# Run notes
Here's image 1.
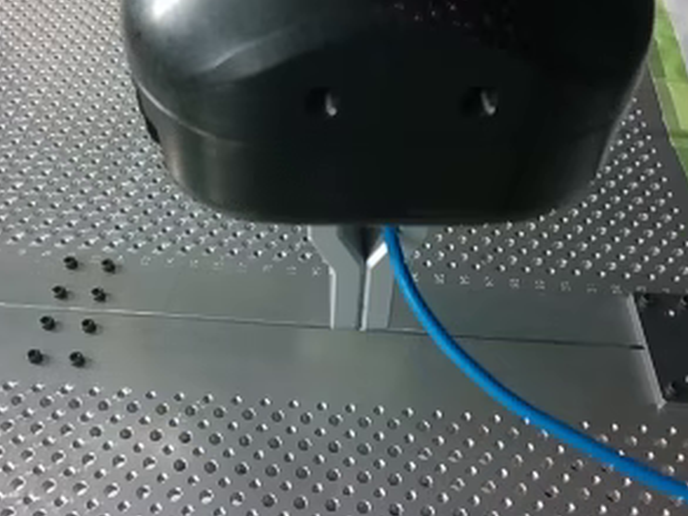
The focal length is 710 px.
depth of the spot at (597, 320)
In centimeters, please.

About 56.0 cm from the camera.

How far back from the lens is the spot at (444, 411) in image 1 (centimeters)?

Looks like 49.7 cm.

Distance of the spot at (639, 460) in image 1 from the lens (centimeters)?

Roughly 48.3 cm.

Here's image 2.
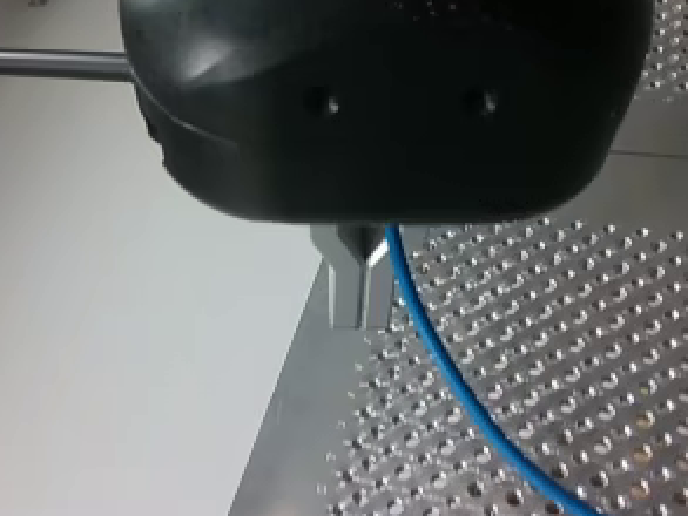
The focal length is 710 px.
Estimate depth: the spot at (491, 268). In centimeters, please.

The depth is 47.3 cm.

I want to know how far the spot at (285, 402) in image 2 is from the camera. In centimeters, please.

Estimated at 44.0 cm.

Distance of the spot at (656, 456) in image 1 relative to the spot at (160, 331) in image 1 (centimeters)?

That's roughly 35.6 cm.

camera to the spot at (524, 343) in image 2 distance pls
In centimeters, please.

Around 43.6 cm.

